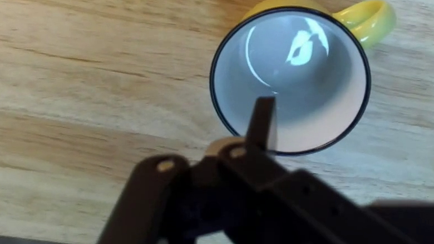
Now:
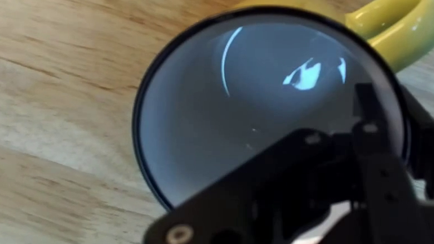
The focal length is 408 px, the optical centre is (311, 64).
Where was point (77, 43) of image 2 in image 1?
[156, 51]
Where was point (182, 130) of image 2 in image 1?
[243, 95]
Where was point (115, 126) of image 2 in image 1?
[189, 104]
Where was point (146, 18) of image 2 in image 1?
[200, 27]
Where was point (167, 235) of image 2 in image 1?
on the gripper
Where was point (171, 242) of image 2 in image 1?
on the gripper
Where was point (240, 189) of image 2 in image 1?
on the gripper
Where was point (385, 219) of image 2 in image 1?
on the gripper
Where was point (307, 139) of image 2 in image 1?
on the gripper
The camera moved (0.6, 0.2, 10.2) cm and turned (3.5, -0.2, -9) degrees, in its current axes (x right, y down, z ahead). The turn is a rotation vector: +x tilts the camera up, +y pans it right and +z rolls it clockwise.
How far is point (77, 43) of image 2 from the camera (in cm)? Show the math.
Match in image 1: (156, 51)
Lens distortion: small
Without the rotation = (156, 51) rotated by (-3.5, 0.2, 9) degrees = (160, 52)
Parallax in x = 160 - 77 = 83 px
Pixels from centre = 160 - 311 = -151 px
Depth = (focal length * move right - pixels from centre * move ahead) / parallax = (408 * 0.6 - (-151) * 10.2) / 83 = (244.8 - (-1540.2)) / 83 = 1785 / 83 = 21.5 cm
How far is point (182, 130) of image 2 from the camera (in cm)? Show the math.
Match in image 1: (243, 95)
Lens distortion: small
Without the rotation = (243, 95) rotated by (-3.5, 0.2, 9) degrees = (238, 109)
Parallax in x = 238 - 182 = 56 px
Pixels from centre = 238 - 311 = -73 px
Depth = (focal length * move right - pixels from centre * move ahead) / parallax = (408 * 0.6 - (-73) * 10.2) / 56 = (244.8 - (-744.6)) / 56 = 989.4 / 56 = 17.7 cm
